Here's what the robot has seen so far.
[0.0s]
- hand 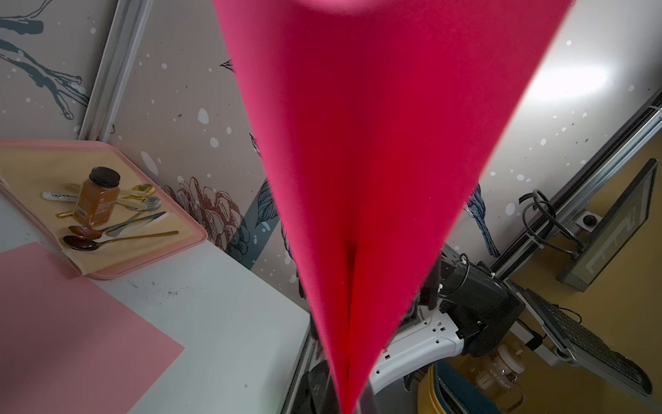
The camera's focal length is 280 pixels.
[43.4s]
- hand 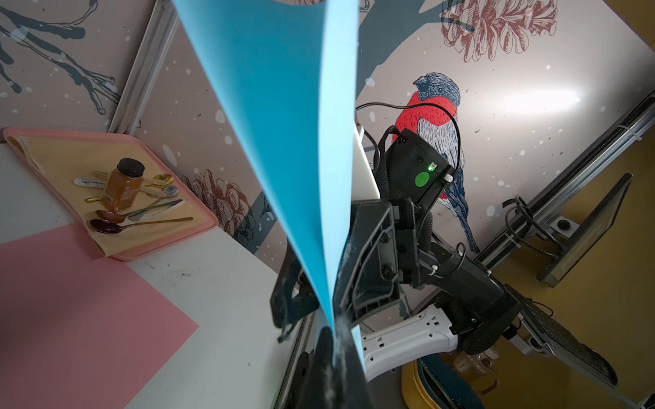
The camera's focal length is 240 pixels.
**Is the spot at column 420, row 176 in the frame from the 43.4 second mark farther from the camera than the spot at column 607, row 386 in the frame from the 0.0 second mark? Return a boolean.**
False

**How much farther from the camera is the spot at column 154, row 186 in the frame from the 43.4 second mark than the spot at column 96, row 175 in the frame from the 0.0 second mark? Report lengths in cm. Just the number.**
10.7

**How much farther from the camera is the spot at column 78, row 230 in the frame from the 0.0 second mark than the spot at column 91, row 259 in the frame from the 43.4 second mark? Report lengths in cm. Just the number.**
9.6

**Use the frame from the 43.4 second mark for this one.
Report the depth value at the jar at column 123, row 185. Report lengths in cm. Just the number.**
50.2

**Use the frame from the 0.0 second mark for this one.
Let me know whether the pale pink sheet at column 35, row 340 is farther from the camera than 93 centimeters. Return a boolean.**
False

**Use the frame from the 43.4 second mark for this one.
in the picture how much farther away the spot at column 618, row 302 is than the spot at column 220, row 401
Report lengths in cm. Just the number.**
25.5

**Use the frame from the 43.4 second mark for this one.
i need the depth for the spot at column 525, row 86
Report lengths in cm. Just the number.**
53.8

